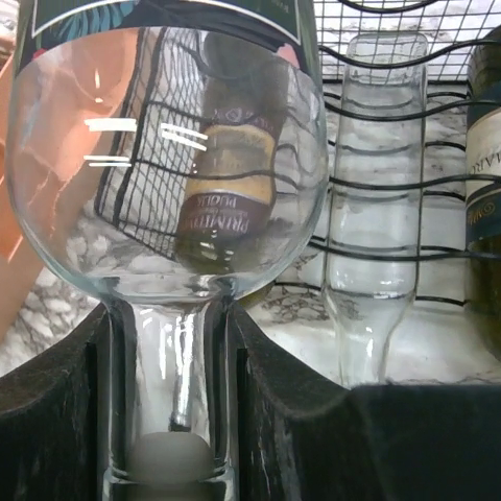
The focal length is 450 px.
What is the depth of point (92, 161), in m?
0.107
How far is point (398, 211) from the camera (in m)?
0.337
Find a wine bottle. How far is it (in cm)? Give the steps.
Position in the image: (229, 203)
Opposite edges: (216, 273), (250, 43)
Span in pixels = √((250 − 216)² + (273 − 43)²) = 232 px
Physical span ≈ 5.7 cm
Depth = focal length × physical span ÷ span in pixels = 450 × 5.7 ÷ 232 = 11.1 cm
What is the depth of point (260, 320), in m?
0.335
